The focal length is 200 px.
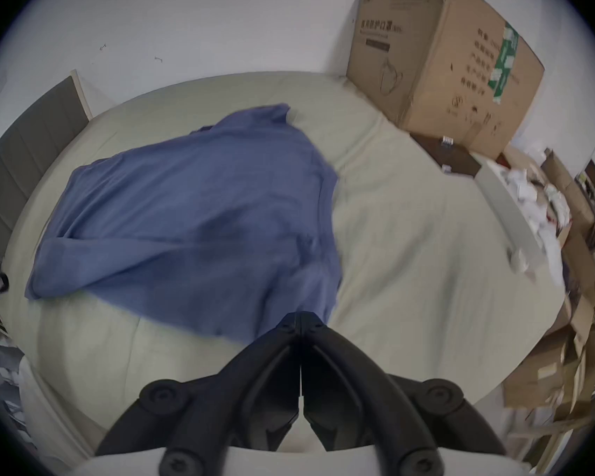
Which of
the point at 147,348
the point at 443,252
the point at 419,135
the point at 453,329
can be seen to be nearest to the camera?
the point at 147,348

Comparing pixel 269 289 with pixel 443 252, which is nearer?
pixel 269 289

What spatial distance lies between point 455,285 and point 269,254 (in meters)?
0.252

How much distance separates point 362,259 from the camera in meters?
0.229

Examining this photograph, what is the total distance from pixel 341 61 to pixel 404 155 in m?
0.749

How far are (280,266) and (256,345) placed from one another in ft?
0.454

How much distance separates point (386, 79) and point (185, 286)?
2.345ft

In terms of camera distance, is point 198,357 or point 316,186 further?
point 316,186

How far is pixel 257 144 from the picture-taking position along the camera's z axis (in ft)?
1.108

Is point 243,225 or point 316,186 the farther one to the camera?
point 316,186

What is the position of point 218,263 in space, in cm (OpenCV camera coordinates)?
(-8.9, 2.9, 21.1)

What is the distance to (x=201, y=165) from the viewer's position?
0.302 metres

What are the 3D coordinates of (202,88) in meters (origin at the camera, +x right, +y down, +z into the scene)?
(-0.366, -0.572, 0.562)

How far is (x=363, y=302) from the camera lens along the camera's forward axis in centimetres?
20.1

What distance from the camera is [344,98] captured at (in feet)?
1.693

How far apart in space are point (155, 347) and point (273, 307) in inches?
5.58

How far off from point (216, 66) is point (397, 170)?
3.106ft

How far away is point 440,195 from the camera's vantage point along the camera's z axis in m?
0.304

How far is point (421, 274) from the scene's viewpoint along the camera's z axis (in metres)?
0.220

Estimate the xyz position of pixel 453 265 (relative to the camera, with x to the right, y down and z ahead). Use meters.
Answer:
(0.225, 0.042, 0.227)

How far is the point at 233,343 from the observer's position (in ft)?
0.566

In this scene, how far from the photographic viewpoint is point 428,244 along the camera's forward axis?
24.4cm

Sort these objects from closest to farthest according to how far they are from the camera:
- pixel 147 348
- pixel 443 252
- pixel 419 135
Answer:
1. pixel 147 348
2. pixel 443 252
3. pixel 419 135
